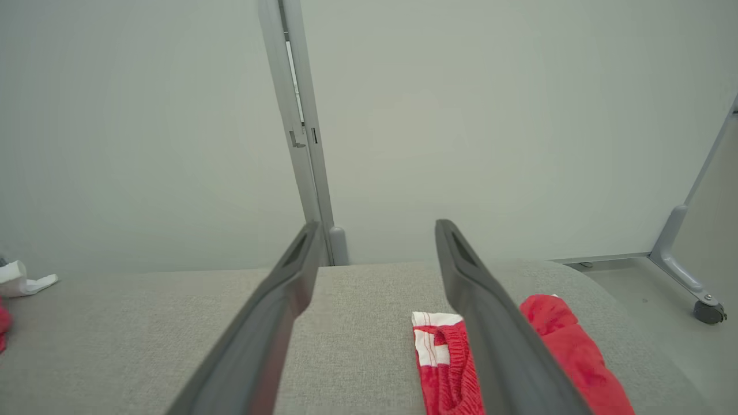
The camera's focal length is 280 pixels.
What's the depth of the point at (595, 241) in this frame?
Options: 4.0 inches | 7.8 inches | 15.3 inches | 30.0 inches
30.0 inches
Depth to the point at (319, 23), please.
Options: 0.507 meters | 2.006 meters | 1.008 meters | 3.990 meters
0.507 meters
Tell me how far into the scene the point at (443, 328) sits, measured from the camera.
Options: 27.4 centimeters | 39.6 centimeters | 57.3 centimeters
27.4 centimeters
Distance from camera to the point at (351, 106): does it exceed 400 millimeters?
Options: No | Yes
Yes
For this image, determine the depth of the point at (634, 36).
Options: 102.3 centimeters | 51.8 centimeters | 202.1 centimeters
51.8 centimeters
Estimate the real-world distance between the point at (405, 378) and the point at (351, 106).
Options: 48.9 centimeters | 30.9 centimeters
48.9 centimeters
